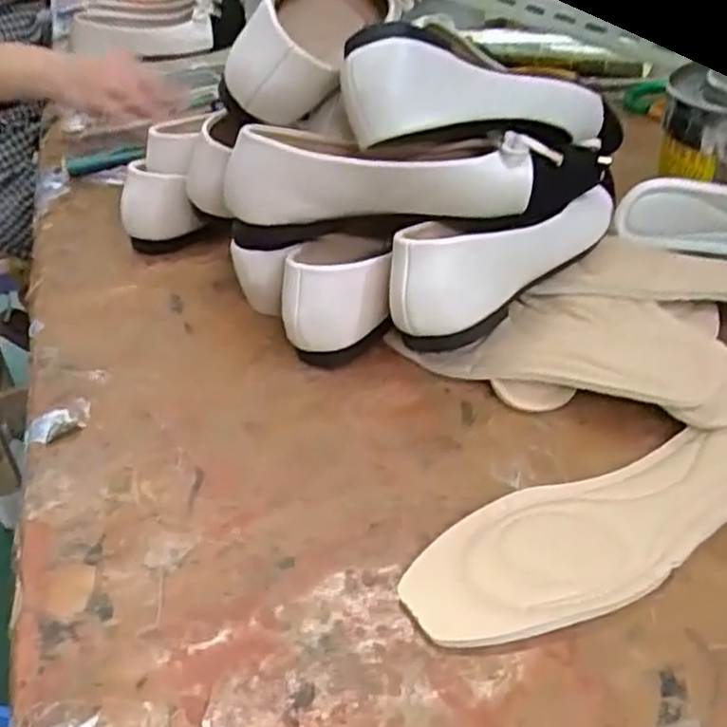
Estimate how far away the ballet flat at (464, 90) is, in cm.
53.1
